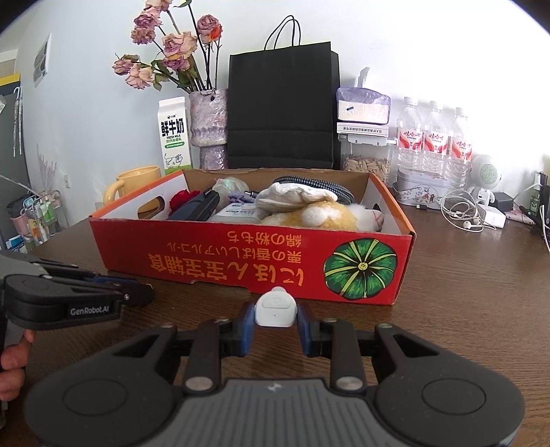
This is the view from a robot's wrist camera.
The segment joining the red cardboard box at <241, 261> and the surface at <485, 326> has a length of 23.4 cm.
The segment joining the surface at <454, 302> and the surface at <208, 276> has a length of 24.1 cm.
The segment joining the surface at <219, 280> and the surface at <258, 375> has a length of 10.1 cm.
